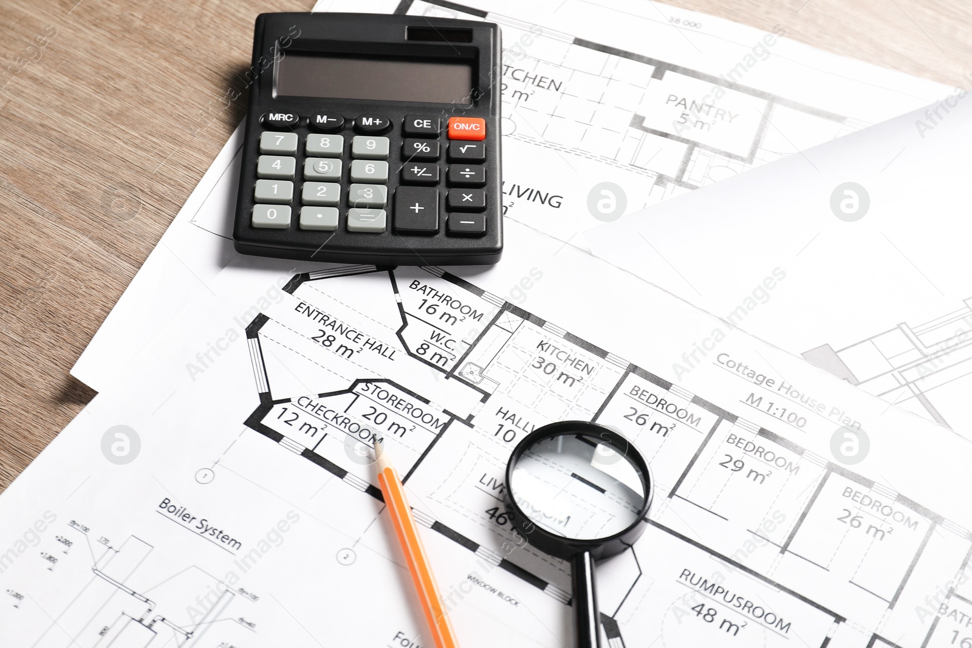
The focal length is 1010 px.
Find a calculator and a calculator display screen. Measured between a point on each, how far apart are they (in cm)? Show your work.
Calculator: at (372, 141), depth: about 41.0 cm
Calculator display screen: at (374, 79), depth: about 42.5 cm
Difference across the image: about 2.9 cm
Depth difference = 42.5 - 41.0 = 1.5 cm
Straight-line distance = sqrt(difference across the image^2 + depth difference^2) = sqrt(2.9^2 + 1.5^2) = 3.3 cm
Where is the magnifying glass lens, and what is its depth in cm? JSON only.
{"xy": [578, 486], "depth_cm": 35.6}
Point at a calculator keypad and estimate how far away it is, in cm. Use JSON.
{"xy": [373, 177], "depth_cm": 40.4}
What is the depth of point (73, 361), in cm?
38.6
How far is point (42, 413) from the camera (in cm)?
37.8
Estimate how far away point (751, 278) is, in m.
0.406
